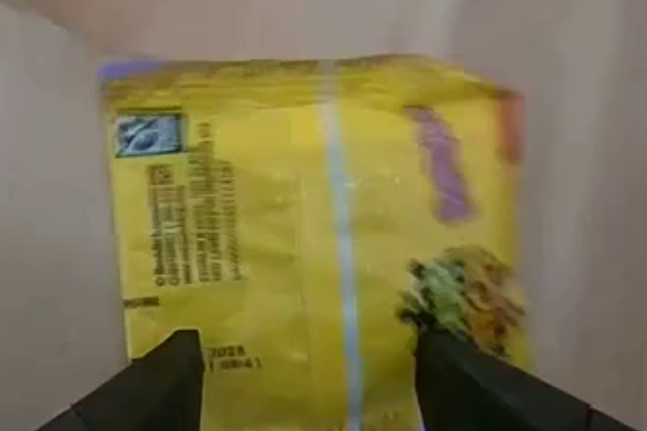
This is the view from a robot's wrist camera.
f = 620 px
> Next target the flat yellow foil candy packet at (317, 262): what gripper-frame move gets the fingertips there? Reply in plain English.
Go 0.0 in to the right, 0.6 in up and 0.3 in forward.
